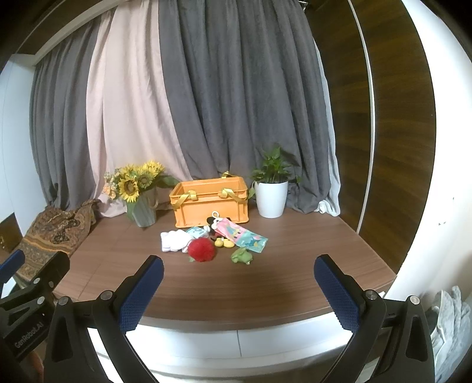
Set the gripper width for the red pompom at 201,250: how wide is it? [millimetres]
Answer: about 80 millimetres
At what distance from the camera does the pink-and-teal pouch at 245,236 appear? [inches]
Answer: about 23.4 inches
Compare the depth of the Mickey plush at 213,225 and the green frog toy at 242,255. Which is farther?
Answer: the Mickey plush
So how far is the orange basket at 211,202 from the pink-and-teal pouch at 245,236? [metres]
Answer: about 0.183 metres
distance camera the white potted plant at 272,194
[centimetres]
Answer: about 69.3 centimetres
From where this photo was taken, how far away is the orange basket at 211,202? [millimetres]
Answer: about 670 millimetres
